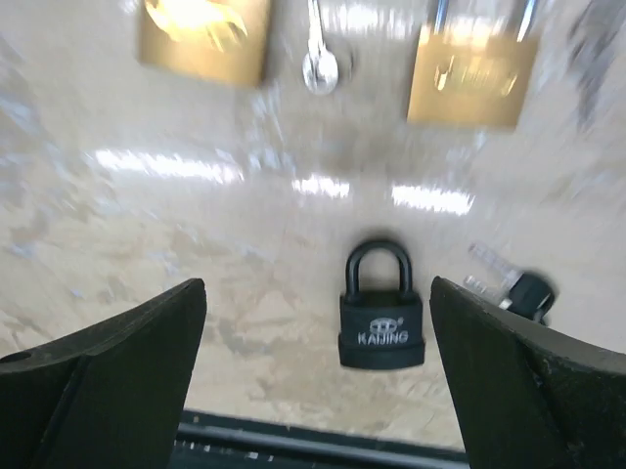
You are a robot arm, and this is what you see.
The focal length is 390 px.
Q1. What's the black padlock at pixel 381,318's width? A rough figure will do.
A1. About 5 cm

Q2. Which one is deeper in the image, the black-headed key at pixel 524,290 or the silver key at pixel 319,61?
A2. The black-headed key

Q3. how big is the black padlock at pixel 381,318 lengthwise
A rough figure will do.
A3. About 9 cm

